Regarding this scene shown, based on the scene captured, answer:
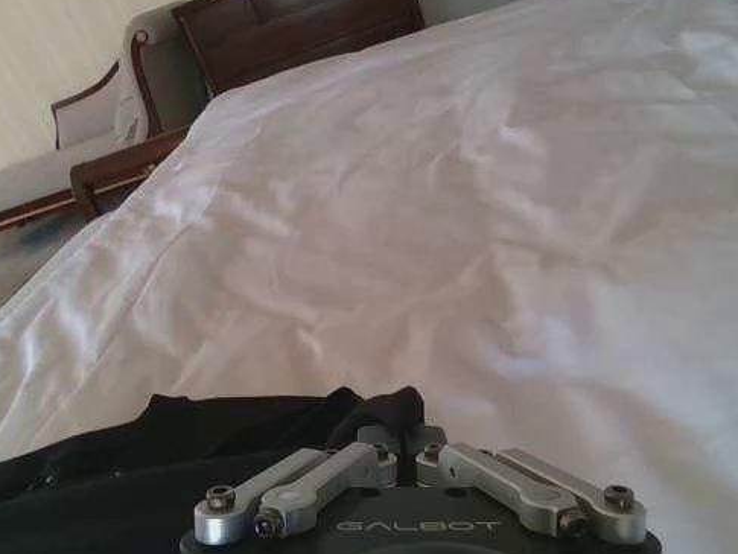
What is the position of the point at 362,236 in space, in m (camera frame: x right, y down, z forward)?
(-0.007, -0.042, 0.634)

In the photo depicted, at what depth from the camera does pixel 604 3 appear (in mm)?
1080

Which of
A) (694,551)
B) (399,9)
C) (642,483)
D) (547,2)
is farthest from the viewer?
(399,9)

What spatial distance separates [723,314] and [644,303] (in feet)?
0.157

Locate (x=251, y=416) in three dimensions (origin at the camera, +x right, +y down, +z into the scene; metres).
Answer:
(-0.081, 0.096, 0.408)

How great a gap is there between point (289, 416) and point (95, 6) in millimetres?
3782

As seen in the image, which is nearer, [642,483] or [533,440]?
[642,483]

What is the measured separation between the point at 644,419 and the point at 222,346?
35.6cm

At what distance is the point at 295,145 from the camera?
3.252 ft

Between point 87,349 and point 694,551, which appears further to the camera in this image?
point 87,349

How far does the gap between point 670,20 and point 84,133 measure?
3576 millimetres

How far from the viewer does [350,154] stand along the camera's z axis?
0.864 meters

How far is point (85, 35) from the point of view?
3.527 m

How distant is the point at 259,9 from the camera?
115.63 inches

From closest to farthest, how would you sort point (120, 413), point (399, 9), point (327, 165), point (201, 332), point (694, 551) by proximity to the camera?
point (694, 551)
point (120, 413)
point (201, 332)
point (327, 165)
point (399, 9)

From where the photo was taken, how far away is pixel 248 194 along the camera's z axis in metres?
0.861

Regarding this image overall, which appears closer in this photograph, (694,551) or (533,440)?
(694,551)

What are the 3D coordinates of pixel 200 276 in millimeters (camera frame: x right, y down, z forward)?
(-191, 0, 673)

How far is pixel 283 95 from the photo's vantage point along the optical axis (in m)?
1.342

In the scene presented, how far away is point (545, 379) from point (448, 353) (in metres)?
0.079

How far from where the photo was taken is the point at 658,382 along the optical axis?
13.28 inches

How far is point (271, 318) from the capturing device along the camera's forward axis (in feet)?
1.817

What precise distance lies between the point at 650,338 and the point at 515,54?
2.386 feet
